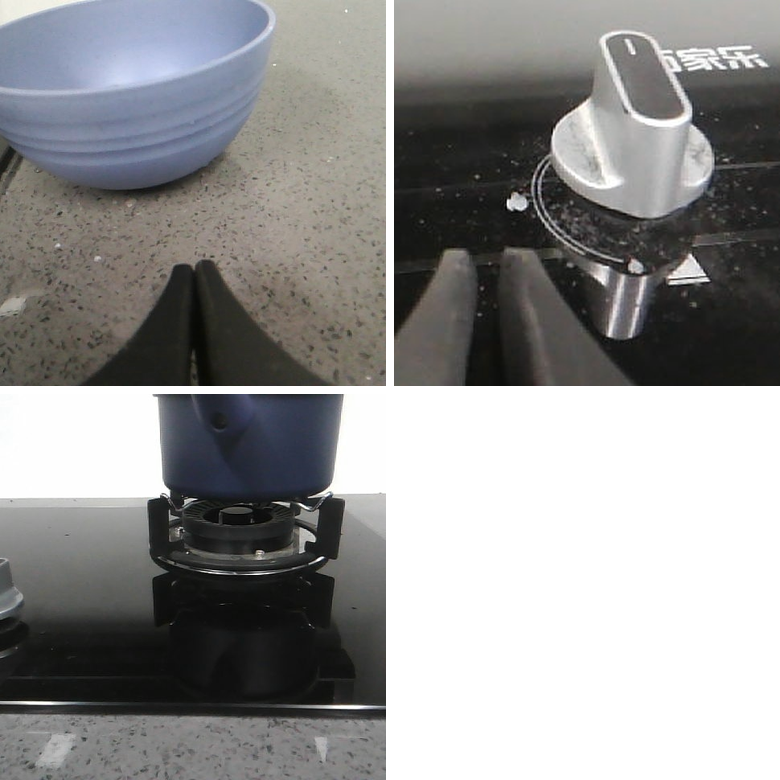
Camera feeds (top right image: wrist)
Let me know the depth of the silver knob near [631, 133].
158 millimetres.
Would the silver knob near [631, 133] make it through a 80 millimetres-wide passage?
Yes.
